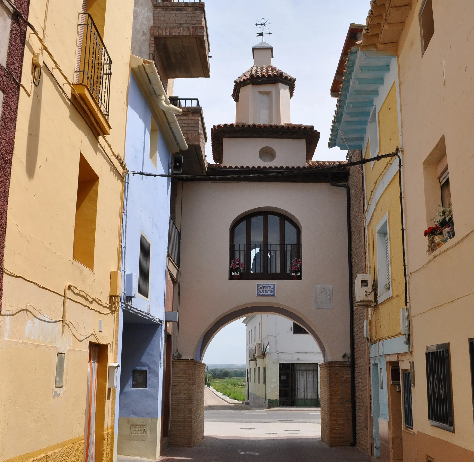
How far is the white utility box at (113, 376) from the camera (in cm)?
882.0
